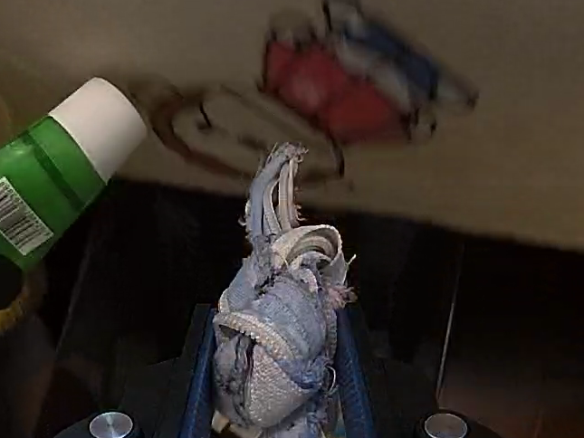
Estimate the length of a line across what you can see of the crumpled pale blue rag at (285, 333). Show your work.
Real span ≈ 2.4 cm
Endpoints: (214, 327), (337, 338)
Apparent span = √((337 - 214)² + (338 - 327)²) = 123 px
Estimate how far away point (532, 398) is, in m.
0.369
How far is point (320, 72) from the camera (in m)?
0.146
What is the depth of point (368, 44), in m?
0.131
